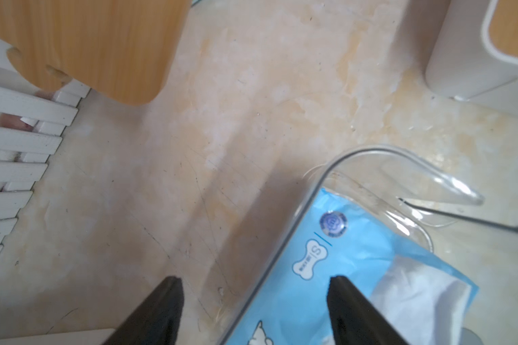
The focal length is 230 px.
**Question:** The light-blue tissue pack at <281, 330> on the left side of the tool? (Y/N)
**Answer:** N

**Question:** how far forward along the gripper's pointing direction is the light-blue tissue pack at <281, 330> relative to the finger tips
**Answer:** 0.6 inches

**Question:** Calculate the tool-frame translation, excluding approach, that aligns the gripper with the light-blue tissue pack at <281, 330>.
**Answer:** 0.7 inches right / 2.1 inches down

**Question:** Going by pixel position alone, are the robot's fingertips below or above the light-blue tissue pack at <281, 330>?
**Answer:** above

